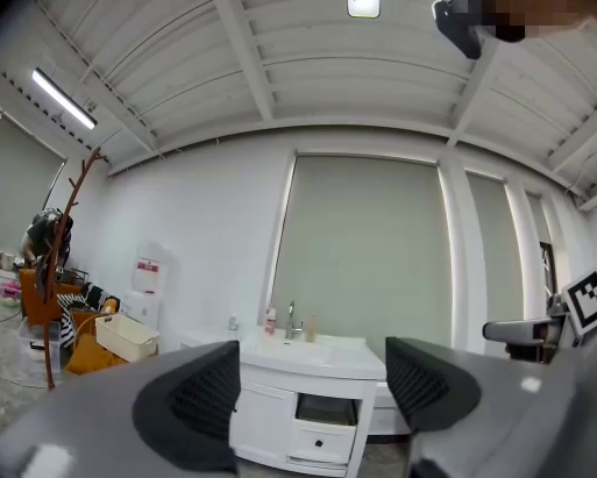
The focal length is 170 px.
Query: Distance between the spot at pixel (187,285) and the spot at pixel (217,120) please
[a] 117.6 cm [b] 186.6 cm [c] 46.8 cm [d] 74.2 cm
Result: [b]
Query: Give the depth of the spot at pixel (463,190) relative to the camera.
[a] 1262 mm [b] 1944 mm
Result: [a]
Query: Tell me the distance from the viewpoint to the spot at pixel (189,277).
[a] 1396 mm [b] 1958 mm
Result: [a]
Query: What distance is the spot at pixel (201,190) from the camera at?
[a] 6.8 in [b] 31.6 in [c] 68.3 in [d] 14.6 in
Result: [c]
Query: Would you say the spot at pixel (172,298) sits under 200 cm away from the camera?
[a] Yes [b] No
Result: [a]
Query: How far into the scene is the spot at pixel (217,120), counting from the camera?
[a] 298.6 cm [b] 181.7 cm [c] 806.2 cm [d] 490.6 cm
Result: [b]
